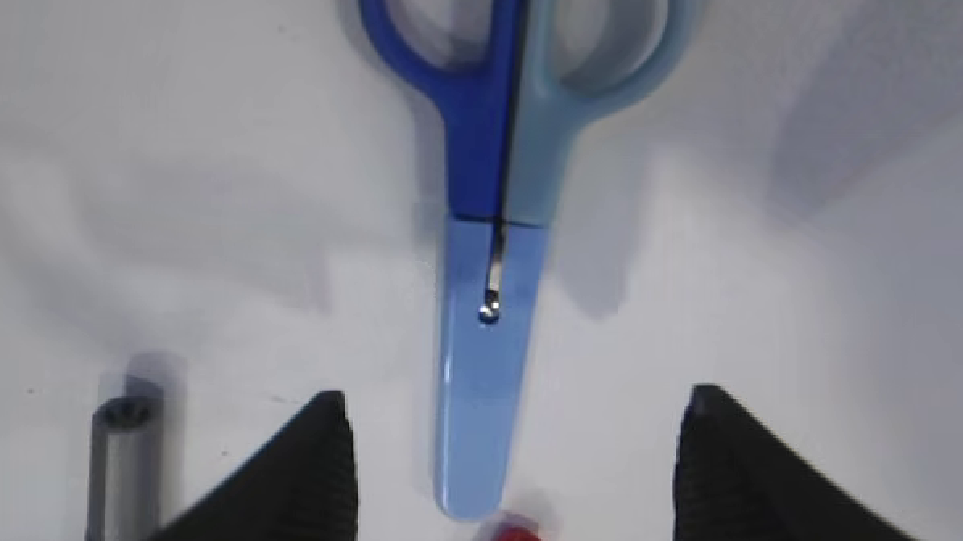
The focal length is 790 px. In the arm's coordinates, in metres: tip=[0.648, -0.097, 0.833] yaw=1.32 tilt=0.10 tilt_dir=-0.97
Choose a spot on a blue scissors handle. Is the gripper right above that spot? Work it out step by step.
Blue scissors handle: at (471, 97)
Where the gripper would land: (518, 308)
Gap right in the image ≈ -0.008 m
Gap up in the image ≈ 0.039 m
Image right, in the arm's axes = (cos(yaw), sin(yaw)) = (cos(1.32), sin(1.32)) = (0.248, 0.969)
Image up, in the arm's axes = (-sin(yaw), cos(yaw)) = (-0.969, 0.248)
Move = gap right * image right + gap up * image up = -0.008 * (0.248, 0.969) + 0.039 * (-0.969, 0.248) = (-0.040, 0.002) m
New position = tip + move = (0.648, -0.097) + (-0.040, 0.002) = (0.608, -0.095) m
Length of the move = sqrt((-0.040)^2 + 0.002^2) = 0.040 m
Lined up (within 0.02 m)? 0.040 >= 0.02, so no
